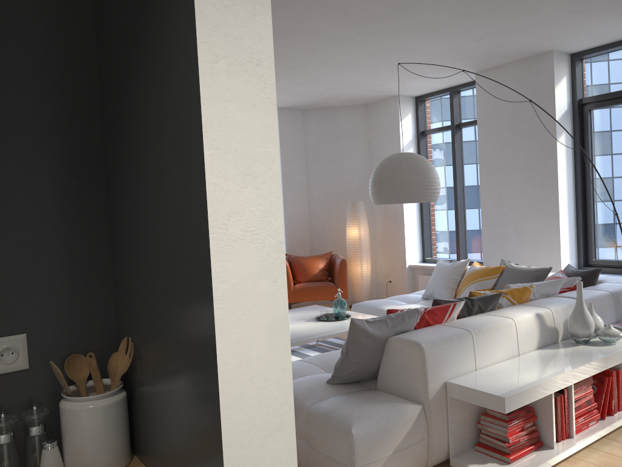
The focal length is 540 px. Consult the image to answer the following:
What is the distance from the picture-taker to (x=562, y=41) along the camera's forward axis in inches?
212

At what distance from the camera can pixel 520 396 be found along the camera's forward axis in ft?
8.72

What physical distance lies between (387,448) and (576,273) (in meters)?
2.73

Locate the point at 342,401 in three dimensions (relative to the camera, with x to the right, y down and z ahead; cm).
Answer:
(16, 88, 283)

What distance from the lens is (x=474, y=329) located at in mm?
3073

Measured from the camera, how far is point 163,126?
1.04 metres

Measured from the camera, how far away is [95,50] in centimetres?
137

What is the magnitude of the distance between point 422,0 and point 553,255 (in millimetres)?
3220

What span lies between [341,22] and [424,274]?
4.11 m

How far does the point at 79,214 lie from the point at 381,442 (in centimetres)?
188

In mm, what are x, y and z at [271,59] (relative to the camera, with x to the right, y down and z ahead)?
(-71, -315, 978)

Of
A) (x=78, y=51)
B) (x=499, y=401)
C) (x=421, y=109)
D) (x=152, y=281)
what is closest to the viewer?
(x=152, y=281)

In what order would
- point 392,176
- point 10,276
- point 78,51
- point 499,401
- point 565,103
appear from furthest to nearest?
1. point 565,103
2. point 392,176
3. point 499,401
4. point 78,51
5. point 10,276

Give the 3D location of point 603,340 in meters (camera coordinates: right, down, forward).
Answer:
(1.86, 0.68, 3.42)

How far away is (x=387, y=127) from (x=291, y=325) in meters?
4.03

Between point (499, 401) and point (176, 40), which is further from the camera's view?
point (499, 401)

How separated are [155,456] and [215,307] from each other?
0.52 m

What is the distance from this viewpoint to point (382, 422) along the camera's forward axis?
104 inches

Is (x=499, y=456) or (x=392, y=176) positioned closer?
(x=499, y=456)

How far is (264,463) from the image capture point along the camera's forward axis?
3.19 feet

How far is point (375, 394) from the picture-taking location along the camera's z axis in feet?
9.55

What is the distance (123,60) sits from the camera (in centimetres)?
121

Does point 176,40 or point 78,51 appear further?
point 78,51
